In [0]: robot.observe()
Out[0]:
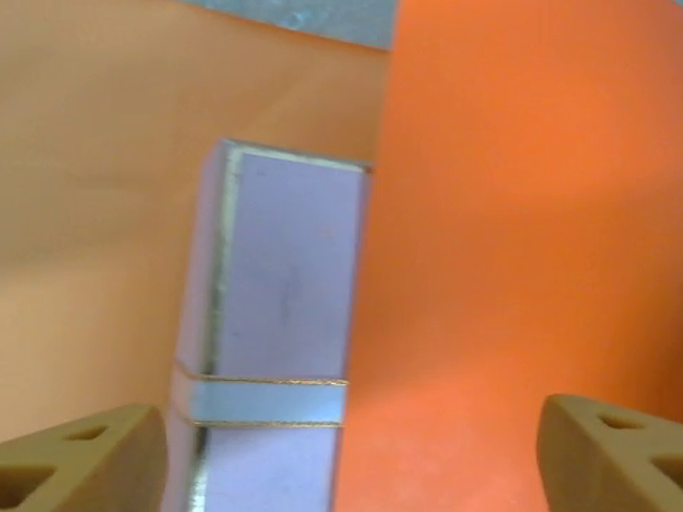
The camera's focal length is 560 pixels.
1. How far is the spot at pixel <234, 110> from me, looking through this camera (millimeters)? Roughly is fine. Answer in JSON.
{"estimate_mm": 189}
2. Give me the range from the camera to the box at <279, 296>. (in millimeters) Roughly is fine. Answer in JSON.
{"estimate_mm": 124}
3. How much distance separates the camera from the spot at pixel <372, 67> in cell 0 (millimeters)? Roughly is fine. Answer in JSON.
{"estimate_mm": 207}
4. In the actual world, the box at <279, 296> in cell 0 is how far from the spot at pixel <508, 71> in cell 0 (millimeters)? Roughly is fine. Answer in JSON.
{"estimate_mm": 85}
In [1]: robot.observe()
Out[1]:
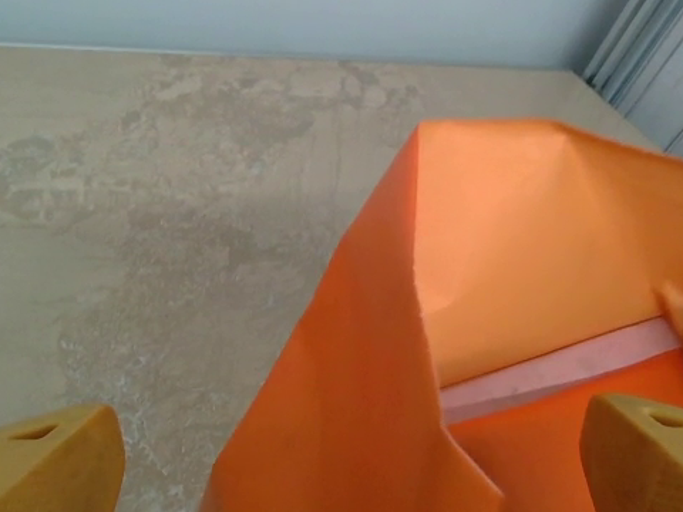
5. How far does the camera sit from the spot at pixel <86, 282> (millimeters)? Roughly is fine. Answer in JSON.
{"estimate_mm": 296}
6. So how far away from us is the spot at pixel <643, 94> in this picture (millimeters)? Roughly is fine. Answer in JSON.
{"estimate_mm": 708}
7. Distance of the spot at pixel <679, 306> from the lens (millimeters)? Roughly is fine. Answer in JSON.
{"estimate_mm": 160}
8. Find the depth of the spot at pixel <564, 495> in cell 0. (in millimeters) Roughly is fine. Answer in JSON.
{"estimate_mm": 87}
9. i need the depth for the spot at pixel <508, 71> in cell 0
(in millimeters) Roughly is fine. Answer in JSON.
{"estimate_mm": 145}
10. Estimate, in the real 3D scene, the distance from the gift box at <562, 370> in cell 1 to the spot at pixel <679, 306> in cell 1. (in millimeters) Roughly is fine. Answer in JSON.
{"estimate_mm": 43}
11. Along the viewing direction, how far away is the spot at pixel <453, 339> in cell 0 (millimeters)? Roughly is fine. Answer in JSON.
{"estimate_mm": 137}
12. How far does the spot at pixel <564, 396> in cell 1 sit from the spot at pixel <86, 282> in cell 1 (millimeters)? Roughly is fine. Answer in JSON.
{"estimate_mm": 247}
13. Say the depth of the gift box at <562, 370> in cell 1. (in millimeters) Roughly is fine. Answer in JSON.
{"estimate_mm": 149}
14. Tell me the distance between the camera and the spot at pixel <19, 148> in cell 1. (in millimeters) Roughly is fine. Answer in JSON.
{"estimate_mm": 346}
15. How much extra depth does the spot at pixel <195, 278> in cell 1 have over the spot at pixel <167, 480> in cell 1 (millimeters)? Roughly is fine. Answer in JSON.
{"estimate_mm": 75}
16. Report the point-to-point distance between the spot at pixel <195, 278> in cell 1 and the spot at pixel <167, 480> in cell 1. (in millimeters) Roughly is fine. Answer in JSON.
{"estimate_mm": 113}
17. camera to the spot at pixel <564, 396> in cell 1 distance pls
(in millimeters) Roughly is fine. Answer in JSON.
{"estimate_mm": 145}
